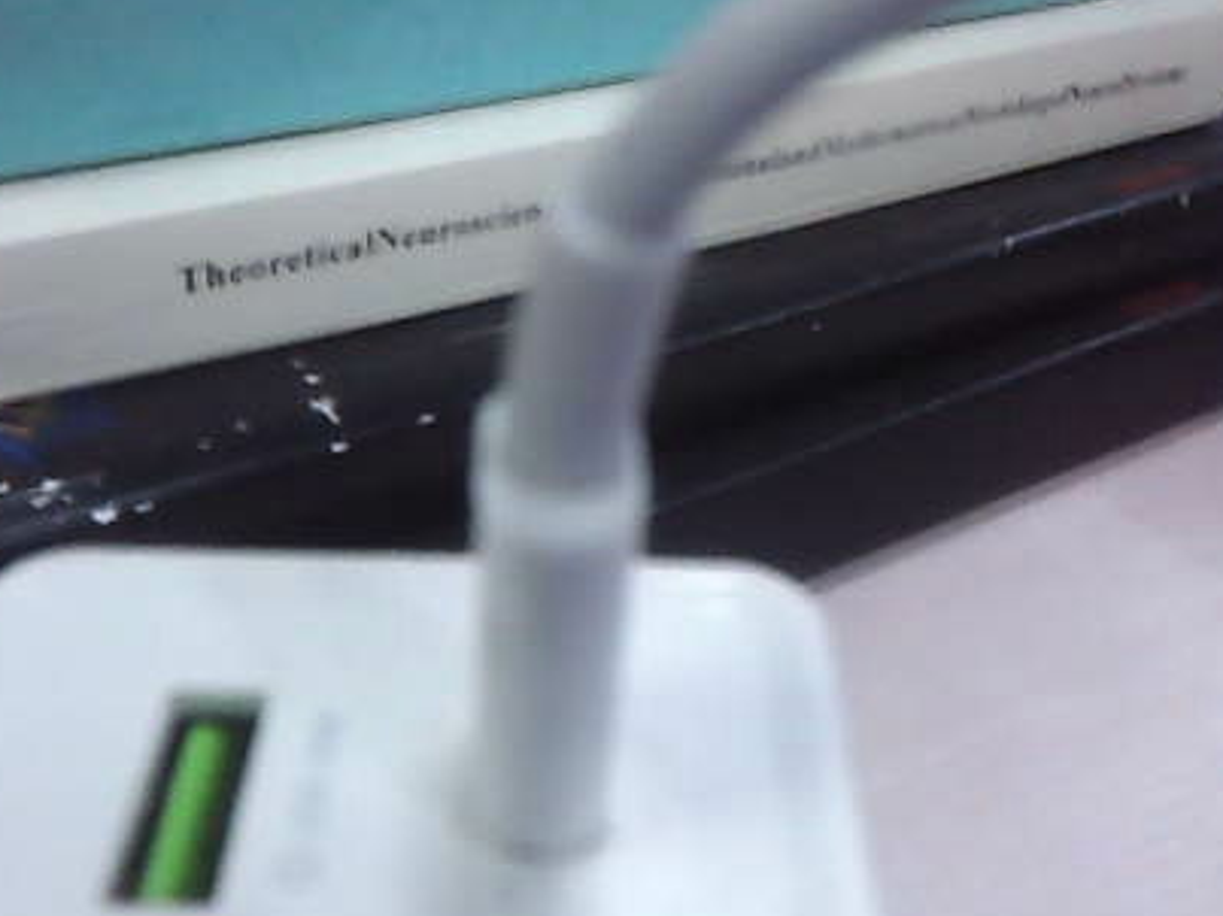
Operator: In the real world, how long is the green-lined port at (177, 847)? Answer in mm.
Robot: 11 mm
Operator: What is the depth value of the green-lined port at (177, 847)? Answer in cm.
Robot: 6.9 cm
